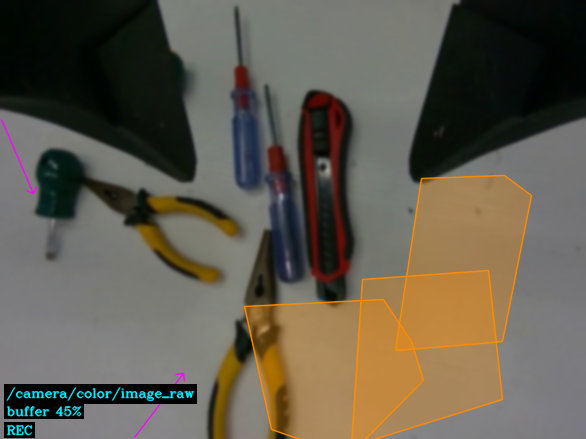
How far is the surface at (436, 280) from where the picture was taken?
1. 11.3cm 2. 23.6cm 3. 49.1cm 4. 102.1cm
2
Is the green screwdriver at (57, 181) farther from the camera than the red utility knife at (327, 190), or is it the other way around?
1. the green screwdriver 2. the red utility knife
1
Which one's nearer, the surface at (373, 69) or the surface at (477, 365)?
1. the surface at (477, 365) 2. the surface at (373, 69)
1
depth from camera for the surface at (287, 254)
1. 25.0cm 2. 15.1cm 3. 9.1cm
1
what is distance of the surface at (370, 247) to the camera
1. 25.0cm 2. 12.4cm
1
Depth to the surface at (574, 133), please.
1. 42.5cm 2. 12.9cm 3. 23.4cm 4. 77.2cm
3
